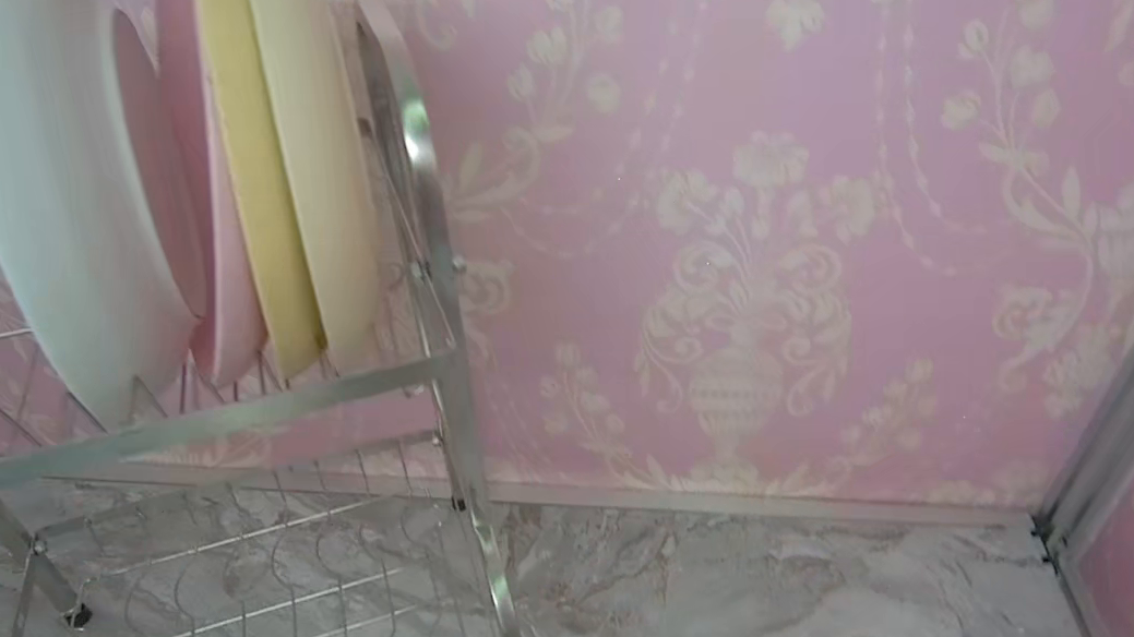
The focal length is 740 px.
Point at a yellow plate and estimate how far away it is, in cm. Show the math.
Location: (293, 15)
Edge pixels: (279, 136), (357, 120)
Size in the image = √((357 - 279)² + (136 - 120)²) = 80 px
Physical size ≈ 3.1 cm
Depth = focal length · physical size / size in the image = 740 · 3.1 / 80 = 28.7 cm
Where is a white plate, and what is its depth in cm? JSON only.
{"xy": [46, 79], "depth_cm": 25.1}
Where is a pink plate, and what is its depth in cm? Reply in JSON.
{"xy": [227, 333], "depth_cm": 29.4}
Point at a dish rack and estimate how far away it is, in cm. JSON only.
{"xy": [271, 620], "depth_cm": 59.5}
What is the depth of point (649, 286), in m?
0.58
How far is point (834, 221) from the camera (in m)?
0.54
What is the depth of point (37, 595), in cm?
60.9
